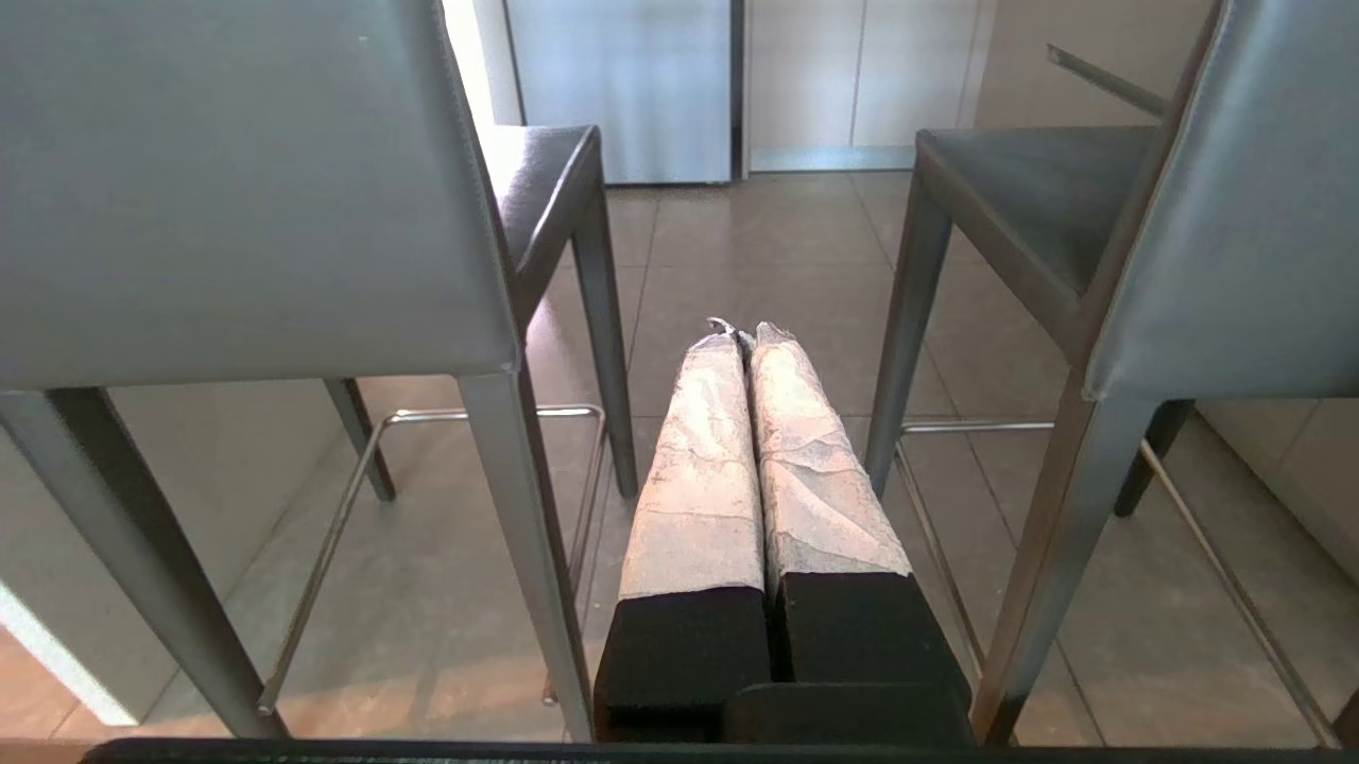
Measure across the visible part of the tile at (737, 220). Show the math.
Real size ~ 60.7 cm
Endpoints: (656, 222), (868, 218)
Size in the image = sqrt((868 - 656)**2 + (222 - 218)**2) = 212 px
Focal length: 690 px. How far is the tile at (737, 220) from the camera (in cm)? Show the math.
Depth = focal length * real size / size in the image = 690 * 60.7 / 212 = 197.6 cm
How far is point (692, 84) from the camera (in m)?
2.028
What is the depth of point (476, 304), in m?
0.410
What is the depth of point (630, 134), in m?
2.125
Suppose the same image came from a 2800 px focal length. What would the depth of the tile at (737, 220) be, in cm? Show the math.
Depth = focal length * real size / size in the image = 2800 * 60.7 / 212 = 801.7 cm
